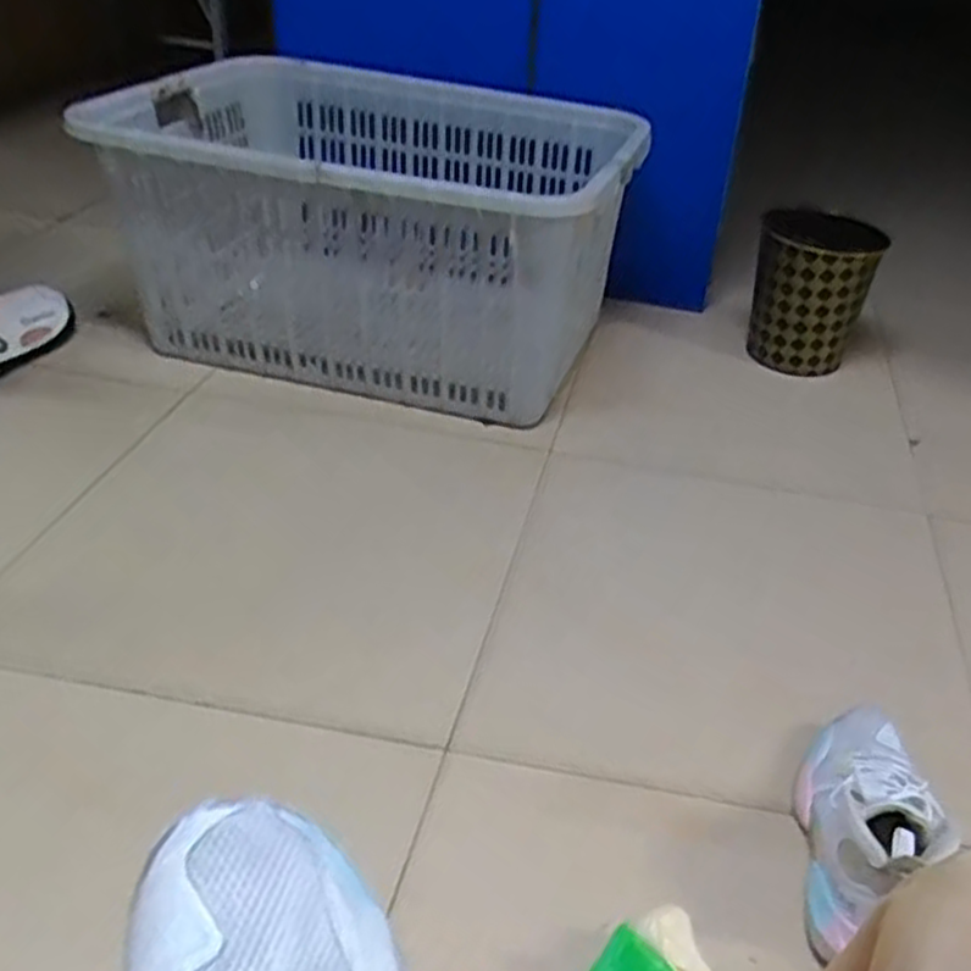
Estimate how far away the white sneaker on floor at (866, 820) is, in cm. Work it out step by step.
Edges: (808, 945), (950, 820)
True span ≈ 18.4 cm
Apparent span = √((950 − 808)² + (945 − 820)²) = 189 px
Focal length ≈ 930 px
Distance from the camera = focal length × true span / apparent span = 930 × 18.4 / 189 = 90.5 cm
